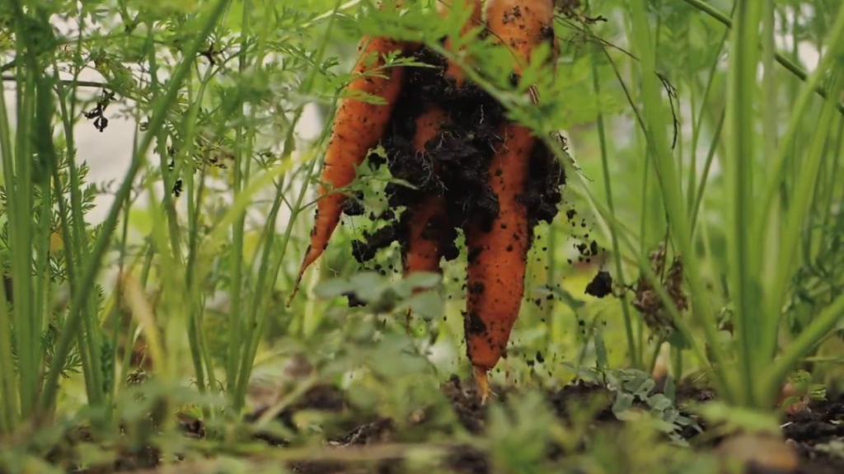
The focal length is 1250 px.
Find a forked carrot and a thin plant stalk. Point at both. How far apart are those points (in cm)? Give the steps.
Forked carrot: pixel (354, 140), depth ≈ 59.5 cm
Thin plant stalk: pixel (613, 238), depth ≈ 62.4 cm
Gap across the image ≈ 13.6 cm
Depth gap = 62.4 − 59.5 = 2.9 cm
Total distance = √(gap across the image² + depth gap²) = √(13.6² + 2.9²) = 13.9 cm
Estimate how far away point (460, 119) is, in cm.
57.3
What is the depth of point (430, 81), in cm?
58.3
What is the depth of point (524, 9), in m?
0.58
